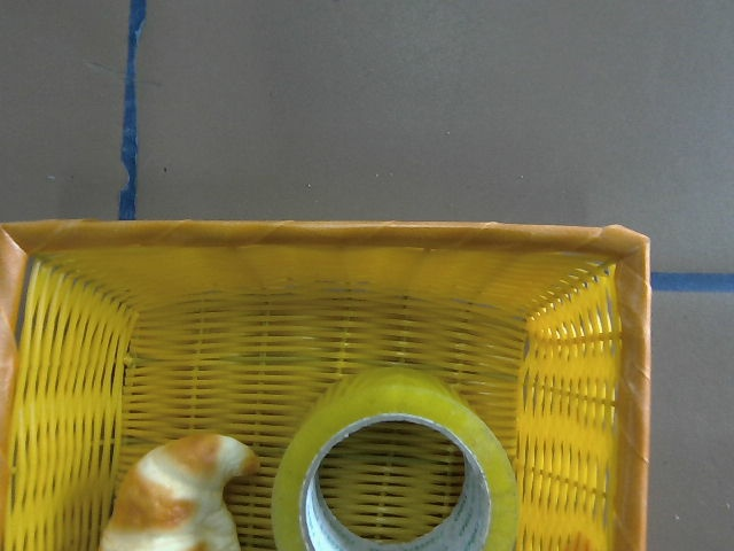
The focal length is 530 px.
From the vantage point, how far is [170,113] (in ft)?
0.994

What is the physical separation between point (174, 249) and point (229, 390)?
0.288 ft

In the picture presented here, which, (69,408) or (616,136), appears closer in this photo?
(69,408)

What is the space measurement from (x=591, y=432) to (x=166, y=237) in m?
0.207

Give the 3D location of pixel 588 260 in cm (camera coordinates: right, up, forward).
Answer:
(9.7, 0.6, 23.3)

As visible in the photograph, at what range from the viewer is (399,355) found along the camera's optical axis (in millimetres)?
281

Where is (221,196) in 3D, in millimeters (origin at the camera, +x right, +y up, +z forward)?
(-83, 43, 299)

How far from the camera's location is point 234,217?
0.979 feet

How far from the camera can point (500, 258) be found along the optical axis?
9.31 inches

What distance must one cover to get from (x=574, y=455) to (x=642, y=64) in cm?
21.2

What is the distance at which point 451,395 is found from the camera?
246 mm

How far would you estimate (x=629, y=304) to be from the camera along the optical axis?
226 millimetres

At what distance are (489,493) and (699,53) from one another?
0.852ft

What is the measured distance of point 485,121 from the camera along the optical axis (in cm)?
29.5

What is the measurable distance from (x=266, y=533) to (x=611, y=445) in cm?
17.5

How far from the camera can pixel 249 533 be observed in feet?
0.902

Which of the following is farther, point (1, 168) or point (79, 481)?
point (1, 168)

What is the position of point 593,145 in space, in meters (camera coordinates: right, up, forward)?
(0.124, 0.071, 0.291)

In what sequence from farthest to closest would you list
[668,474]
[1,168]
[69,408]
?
1. [1,168]
2. [668,474]
3. [69,408]

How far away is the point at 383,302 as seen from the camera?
282 mm

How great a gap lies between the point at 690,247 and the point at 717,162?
0.160ft

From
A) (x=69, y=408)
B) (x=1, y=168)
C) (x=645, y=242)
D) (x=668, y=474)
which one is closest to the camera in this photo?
(x=645, y=242)

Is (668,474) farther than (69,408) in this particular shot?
Yes
